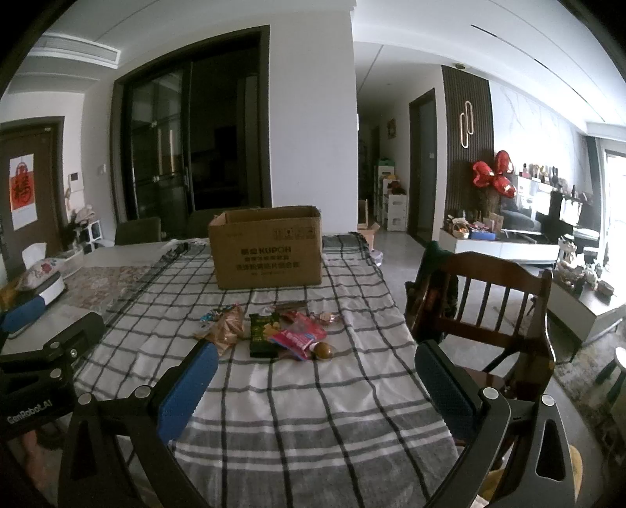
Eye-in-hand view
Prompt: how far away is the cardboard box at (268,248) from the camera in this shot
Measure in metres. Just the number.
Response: 0.48

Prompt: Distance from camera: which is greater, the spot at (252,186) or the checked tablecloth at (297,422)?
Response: spot at (252,186)

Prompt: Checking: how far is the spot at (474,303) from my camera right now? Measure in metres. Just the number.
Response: 1.68

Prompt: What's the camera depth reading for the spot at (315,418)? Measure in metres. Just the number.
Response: 0.23

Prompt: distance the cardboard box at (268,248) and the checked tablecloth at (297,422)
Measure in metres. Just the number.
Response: 0.34

